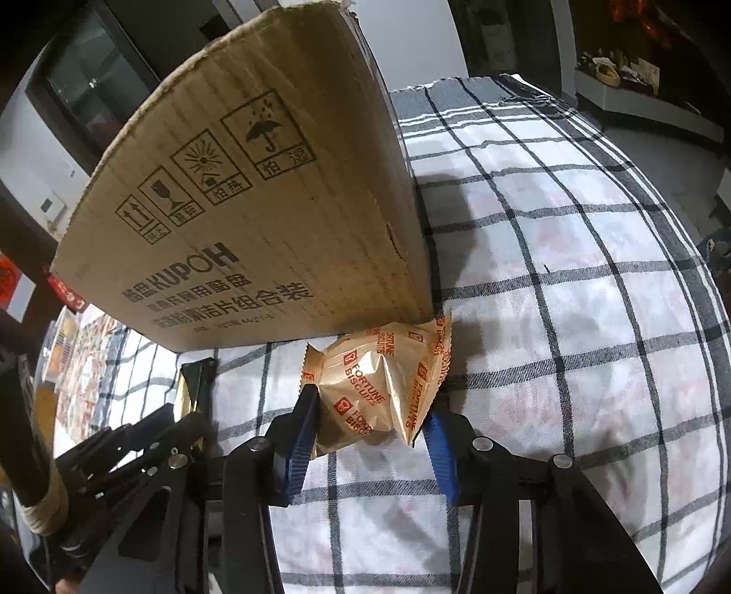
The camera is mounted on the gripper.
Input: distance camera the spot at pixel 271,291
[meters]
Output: 0.123 m.
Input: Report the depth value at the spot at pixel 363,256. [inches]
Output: 4.0 in.
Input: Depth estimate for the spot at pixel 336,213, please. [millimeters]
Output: 83 mm.
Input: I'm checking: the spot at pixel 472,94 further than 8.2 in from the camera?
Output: Yes.
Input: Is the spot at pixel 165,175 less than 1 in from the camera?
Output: No.
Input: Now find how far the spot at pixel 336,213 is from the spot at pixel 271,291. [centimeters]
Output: 5.7 cm.
